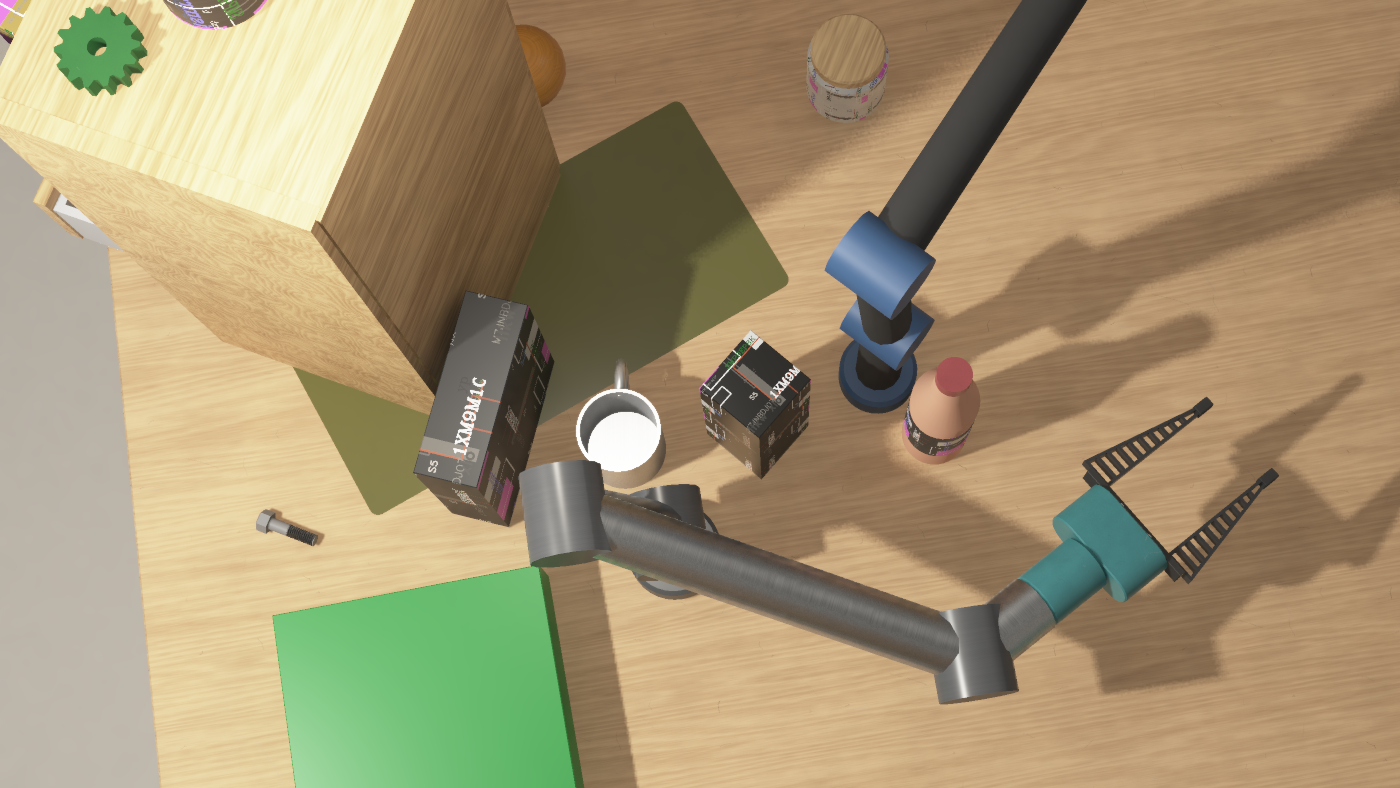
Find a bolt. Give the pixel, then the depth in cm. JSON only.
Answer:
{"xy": [283, 528], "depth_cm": 183.3}

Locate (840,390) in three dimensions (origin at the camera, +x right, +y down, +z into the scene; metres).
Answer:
(0.133, -0.003, 1.857)

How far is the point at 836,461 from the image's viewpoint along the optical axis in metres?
1.84

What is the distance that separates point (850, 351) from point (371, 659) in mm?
518

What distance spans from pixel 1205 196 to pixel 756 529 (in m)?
0.54

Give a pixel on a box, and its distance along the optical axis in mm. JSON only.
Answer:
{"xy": [756, 404], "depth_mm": 1665}

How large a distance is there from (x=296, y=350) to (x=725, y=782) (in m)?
0.55

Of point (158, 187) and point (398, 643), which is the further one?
point (398, 643)

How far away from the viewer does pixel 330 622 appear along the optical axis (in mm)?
1748

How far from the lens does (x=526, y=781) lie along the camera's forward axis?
67.31 inches

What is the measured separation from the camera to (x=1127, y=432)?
6.025 feet

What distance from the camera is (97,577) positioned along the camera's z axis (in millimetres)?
2708

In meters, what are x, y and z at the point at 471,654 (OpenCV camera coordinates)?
(-0.202, 0.230, 1.737)

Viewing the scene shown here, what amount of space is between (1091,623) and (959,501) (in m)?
0.16

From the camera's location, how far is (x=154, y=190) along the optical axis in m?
1.34

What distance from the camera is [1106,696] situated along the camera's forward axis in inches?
70.15

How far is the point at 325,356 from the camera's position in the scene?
1.76m

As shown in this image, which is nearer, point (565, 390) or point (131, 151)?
point (131, 151)

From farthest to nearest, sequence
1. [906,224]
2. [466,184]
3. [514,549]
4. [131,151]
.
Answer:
1. [514,549]
2. [466,184]
3. [906,224]
4. [131,151]
